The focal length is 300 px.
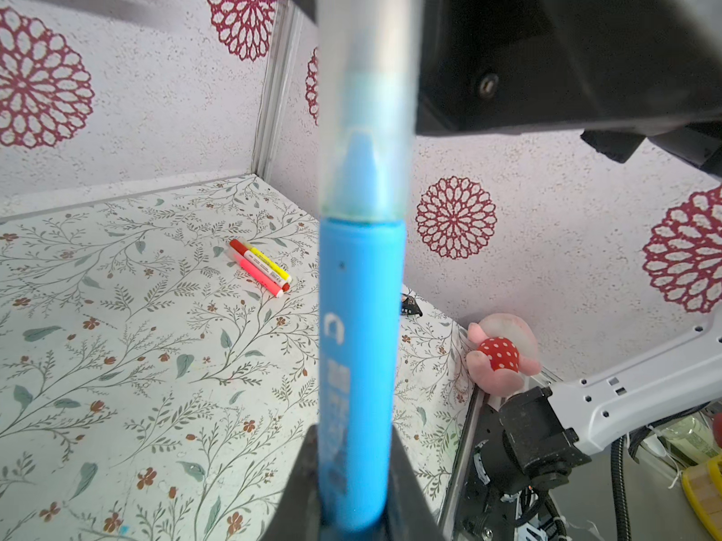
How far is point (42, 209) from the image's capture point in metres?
0.487

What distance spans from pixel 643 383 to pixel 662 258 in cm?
31.4

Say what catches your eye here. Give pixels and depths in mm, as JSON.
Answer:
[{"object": "blue pen", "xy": [358, 350], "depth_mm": 55}, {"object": "yellow pen", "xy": [267, 261], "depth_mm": 565}, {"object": "translucent pen cap", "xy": [366, 140], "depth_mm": 48}, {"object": "pink plush toy", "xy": [502, 353], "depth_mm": 546}]

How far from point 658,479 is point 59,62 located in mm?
1171

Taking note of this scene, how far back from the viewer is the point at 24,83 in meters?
0.407

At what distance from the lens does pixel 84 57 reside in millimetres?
445

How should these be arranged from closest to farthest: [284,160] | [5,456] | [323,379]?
[323,379] < [5,456] < [284,160]

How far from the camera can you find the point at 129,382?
0.348m

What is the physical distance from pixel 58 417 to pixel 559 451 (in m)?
0.526

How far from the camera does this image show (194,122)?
2.109 feet

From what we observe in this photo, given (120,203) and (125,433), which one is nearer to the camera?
(125,433)

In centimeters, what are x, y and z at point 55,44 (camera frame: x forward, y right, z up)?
(41.3, -43.1, 30.0)

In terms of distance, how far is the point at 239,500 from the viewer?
12.28 inches

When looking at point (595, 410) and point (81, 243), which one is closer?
point (595, 410)

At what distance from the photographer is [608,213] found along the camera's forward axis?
0.525m

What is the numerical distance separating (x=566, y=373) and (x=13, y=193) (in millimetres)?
1049

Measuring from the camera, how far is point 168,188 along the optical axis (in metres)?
0.636

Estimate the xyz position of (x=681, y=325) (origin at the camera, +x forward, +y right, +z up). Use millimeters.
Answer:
(532, 546, -88)
